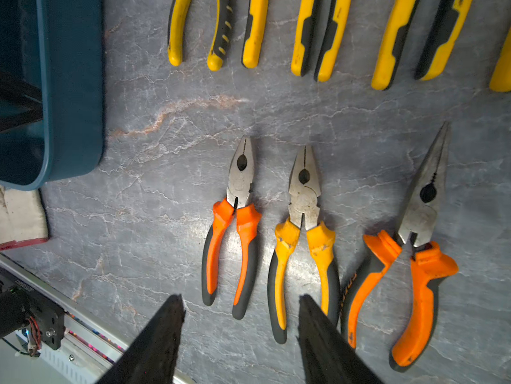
**Question:** If I flick the pliers @ [432, 266] sideways toward whichever left-or-right border of the image is closest, does it go left or right?
**Answer:** right

**Question:** Would packing the pliers @ [432, 266] away shrink the tally of items right of the gripper in the camera's view?
**Answer:** yes

